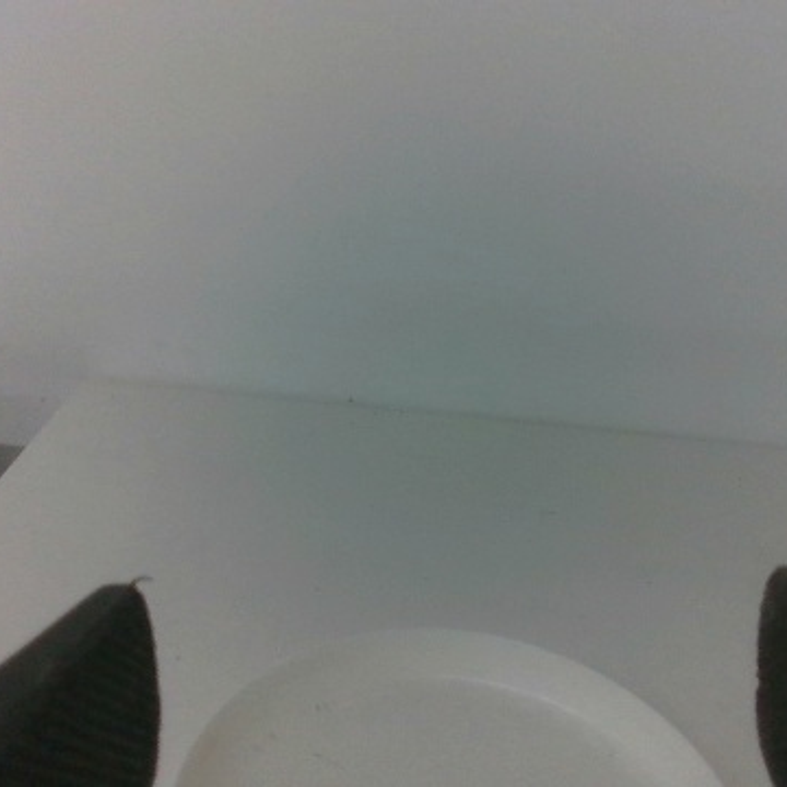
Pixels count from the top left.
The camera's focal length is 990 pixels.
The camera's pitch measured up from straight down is 67°.
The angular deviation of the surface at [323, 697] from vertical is 65°.
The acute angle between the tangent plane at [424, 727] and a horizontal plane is 0°.
